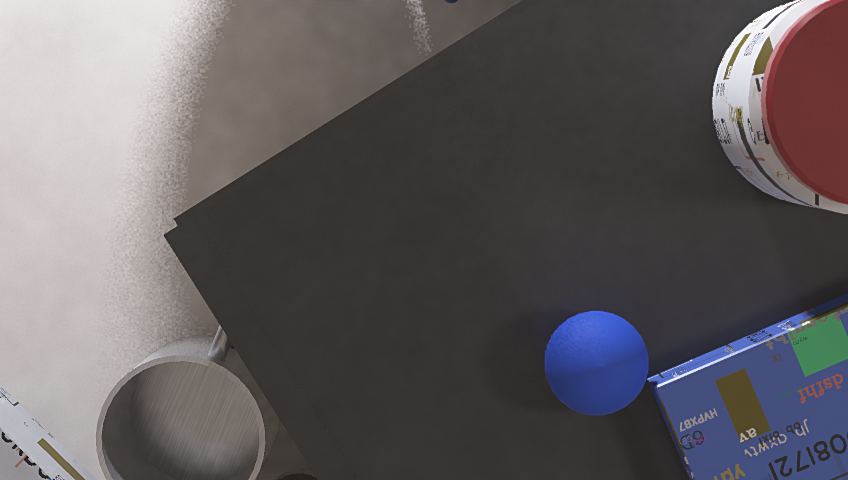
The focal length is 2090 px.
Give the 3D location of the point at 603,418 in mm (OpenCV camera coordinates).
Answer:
(76, 75, 884)

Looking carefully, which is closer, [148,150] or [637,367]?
[637,367]

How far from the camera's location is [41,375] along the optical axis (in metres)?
1.171

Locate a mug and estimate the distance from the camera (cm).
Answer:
(186, 416), 116.8 cm

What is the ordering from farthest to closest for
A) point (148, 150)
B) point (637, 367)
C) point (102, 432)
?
point (148, 150)
point (102, 432)
point (637, 367)

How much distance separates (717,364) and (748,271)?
1.93 inches

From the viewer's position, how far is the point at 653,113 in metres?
0.876

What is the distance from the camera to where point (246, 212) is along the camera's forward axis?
2.884ft

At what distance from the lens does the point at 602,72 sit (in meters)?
0.876

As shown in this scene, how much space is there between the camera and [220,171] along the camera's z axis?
1164 millimetres

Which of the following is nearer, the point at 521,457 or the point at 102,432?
the point at 521,457

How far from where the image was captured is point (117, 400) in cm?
110.1

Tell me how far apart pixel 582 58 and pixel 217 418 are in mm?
386

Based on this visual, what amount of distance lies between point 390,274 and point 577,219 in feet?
0.269

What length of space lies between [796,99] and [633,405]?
0.184 metres

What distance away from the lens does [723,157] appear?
2.878 feet

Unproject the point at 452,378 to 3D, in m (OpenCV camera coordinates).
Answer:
(0.012, 0.058, 0.883)

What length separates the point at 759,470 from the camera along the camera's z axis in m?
0.856
